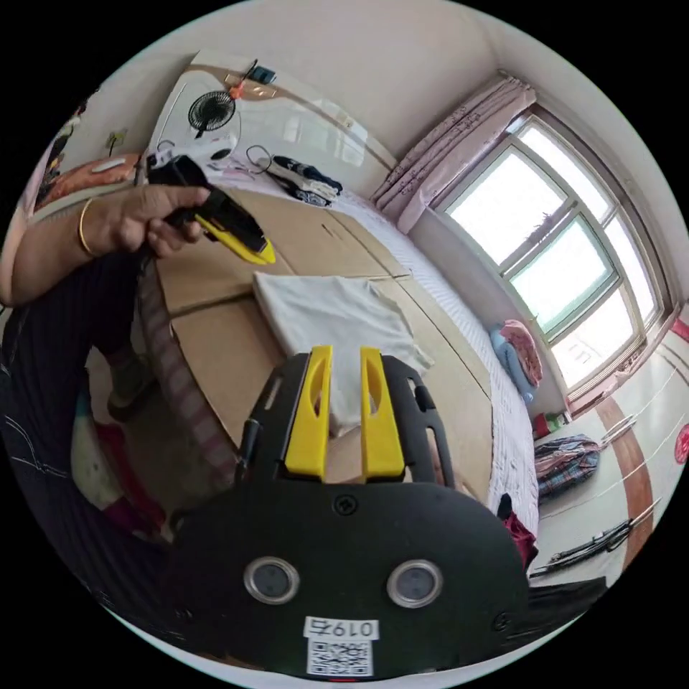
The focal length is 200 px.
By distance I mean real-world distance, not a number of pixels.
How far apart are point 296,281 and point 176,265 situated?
10.45 inches

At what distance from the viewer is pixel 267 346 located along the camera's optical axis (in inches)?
13.31

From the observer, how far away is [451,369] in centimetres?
73.9

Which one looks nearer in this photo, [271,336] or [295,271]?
[271,336]

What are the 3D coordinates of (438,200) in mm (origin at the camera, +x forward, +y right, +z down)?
(2147, 1279, -2031)

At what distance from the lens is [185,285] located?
0.964 feet

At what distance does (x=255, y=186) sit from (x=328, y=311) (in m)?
0.875

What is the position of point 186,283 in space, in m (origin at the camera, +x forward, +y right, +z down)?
(0.298, -0.297, -0.125)

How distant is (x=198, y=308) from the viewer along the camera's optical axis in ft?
0.953

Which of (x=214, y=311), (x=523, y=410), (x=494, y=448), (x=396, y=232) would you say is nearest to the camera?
(x=214, y=311)

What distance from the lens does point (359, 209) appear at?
157.1 cm

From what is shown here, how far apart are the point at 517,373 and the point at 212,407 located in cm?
226.8

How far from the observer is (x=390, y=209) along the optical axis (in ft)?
7.202

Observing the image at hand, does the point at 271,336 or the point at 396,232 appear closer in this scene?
the point at 271,336

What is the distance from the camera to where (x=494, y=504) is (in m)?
0.454

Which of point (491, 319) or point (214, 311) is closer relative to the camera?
point (214, 311)

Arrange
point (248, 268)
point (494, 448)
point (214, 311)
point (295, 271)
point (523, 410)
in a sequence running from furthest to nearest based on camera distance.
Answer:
point (523, 410), point (494, 448), point (295, 271), point (248, 268), point (214, 311)

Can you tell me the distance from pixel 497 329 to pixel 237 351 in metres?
2.430

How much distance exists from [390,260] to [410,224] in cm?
158.8

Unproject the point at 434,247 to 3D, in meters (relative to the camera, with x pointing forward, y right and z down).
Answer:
(2.262, 1.147, -1.302)

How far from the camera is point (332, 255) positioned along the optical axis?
2.289 ft

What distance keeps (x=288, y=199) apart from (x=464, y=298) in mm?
2285

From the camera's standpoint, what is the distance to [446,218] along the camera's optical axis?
216.8 centimetres
